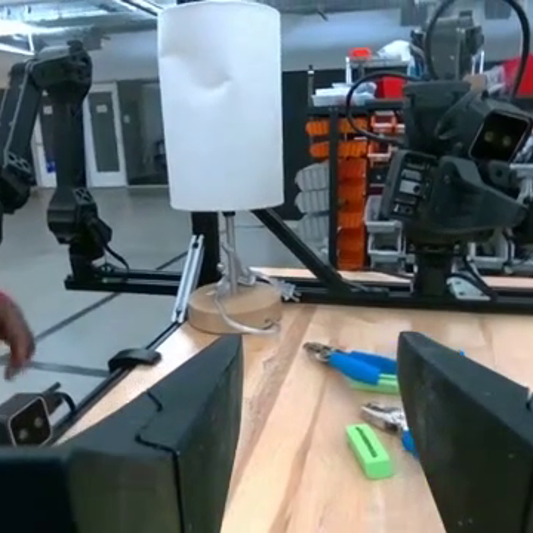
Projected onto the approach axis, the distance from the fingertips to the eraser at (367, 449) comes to 22.8 centimetres.
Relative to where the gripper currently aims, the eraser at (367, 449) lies 6.9 centimetres to the right and 22.7 centimetres down.
